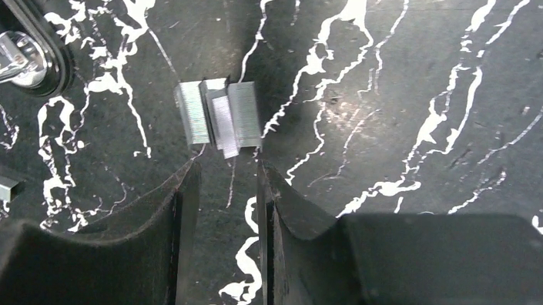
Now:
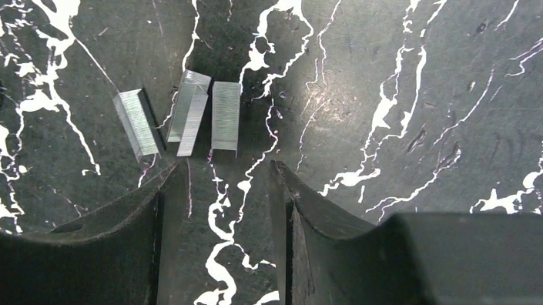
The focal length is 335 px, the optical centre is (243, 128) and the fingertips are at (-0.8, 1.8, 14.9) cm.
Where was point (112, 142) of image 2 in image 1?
[166, 128]
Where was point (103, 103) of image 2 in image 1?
[164, 91]
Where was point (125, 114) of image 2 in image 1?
[182, 103]
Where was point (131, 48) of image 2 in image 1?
[197, 42]
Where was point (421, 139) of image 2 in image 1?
[466, 157]
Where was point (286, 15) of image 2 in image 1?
[347, 24]
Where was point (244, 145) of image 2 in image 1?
[291, 144]
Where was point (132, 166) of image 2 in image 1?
[181, 153]
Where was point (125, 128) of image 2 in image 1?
[181, 116]
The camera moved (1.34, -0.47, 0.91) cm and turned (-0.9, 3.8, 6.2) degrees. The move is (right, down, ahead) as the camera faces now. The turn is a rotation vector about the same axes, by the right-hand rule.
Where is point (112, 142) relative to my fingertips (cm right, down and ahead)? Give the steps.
Same point in image 1: (166, 128)
Lens distortion: small
With the camera's turn undone = (166, 128) rotated by (0.9, -3.8, -6.2) degrees = (142, 132)
Shift in x = 142 - 112 = 30 px
Pixels from centre = 142 - 243 = -101 px
Depth = (focal length * move right - pixels from centre * move ahead) / shift = (335 * 1.34 - (-101) * 0.91) / 30 = (448.9 - (-91.91)) / 30 = 540.81 / 30 = 18.0 cm
Right of the camera = (x - centre x) * depth / focal length = (112 - 243) * 18.0 / 335 = -7.0 cm
Down from the camera = (y - centre y) * depth / focal length = (142 - 128) * 18.0 / 335 = 0.8 cm
From the fingertips = (right, down, depth) - fingertips = (-7.0, 0.8, 18.0) - (-0.8, 1.8, 14.9) = (-6.2, -1.0, 3.1) cm
Would closing now pinch that exact spot? no
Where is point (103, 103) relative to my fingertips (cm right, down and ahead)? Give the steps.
Same point in image 1: (164, 91)
Lens distortion: small
With the camera's turn undone = (164, 91) rotated by (0.9, -3.8, -6.2) degrees = (136, 95)
Shift in x = 136 - 103 = 33 px
Pixels from centre = 136 - 243 = -107 px
Depth = (focal length * move right - pixels from centre * move ahead) / shift = (335 * 1.34 - (-107) * 0.91) / 33 = (448.9 - (-97.37)) / 33 = 546.27 / 33 = 16.6 cm
Right of the camera = (x - centre x) * depth / focal length = (103 - 243) * 16.6 / 335 = -6.9 cm
Down from the camera = (y - centre y) * depth / focal length = (103 - 128) * 16.6 / 335 = -1.2 cm
From the fingertips = (right, down, depth) - fingertips = (-6.9, -1.2, 16.6) - (-0.8, 1.8, 14.9) = (-6.1, -3.0, 1.7) cm
Would closing now pinch that exact spot? no
